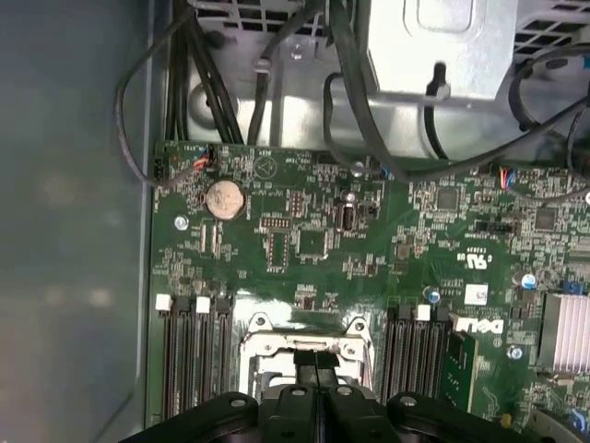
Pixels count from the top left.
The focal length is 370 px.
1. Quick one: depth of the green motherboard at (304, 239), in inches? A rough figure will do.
I'd estimate 8in.
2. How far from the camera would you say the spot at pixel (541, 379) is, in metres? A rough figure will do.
I'd say 0.22m.
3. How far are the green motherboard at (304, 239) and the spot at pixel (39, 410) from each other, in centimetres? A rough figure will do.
Straight line: 14cm.
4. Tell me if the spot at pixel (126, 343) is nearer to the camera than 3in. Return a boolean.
false
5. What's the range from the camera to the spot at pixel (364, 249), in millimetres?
About 207mm.
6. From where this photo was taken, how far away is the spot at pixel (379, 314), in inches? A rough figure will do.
I'd say 8in.
